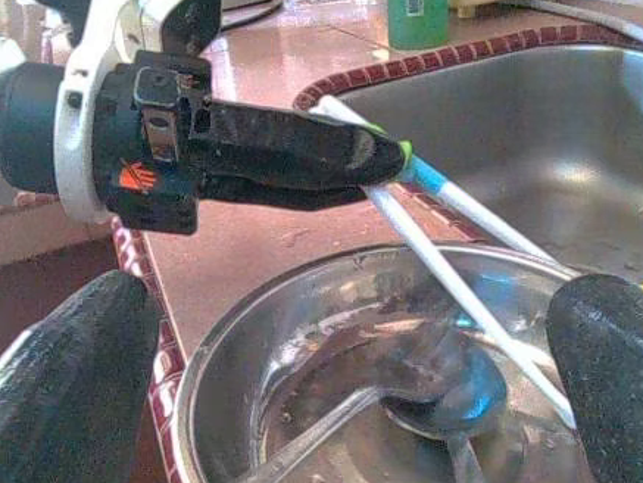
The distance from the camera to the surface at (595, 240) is 56.4 centimetres.
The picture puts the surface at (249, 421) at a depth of 19.6 centimetres.
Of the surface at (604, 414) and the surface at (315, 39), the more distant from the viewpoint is the surface at (315, 39).
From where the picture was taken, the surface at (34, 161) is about 21.4 centimetres away.
